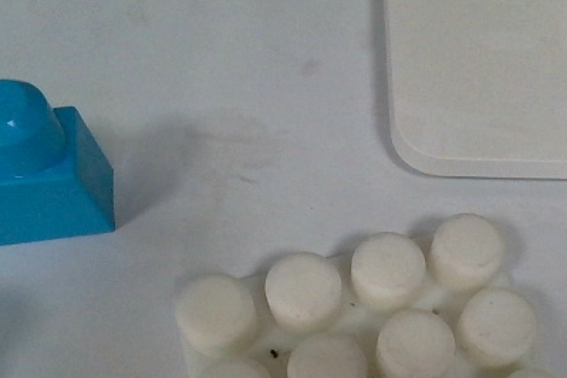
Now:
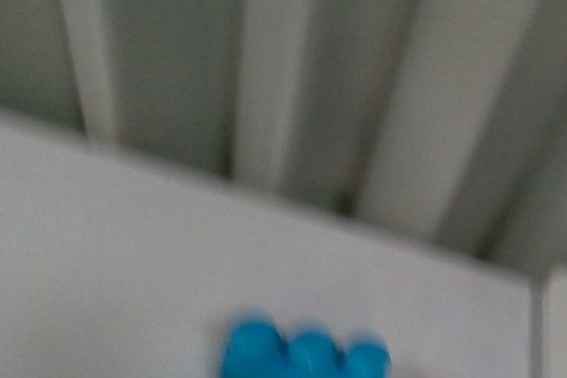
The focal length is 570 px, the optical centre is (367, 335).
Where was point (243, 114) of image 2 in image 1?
out of view
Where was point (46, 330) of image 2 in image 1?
out of view
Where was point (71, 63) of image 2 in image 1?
out of view
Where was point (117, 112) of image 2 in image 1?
out of view
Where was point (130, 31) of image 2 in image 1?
out of view
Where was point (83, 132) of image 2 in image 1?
out of view
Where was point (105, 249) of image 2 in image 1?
out of view
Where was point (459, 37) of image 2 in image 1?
out of view
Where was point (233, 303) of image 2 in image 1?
out of view
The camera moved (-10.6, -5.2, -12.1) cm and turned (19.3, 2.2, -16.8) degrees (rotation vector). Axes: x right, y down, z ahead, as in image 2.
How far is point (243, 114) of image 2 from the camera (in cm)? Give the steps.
In image 1: out of view, so can't triangulate
Estimated depth ~ 46.6 cm
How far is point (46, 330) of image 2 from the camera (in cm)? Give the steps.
In image 1: out of view, so can't triangulate
Estimated depth ~ 33.8 cm
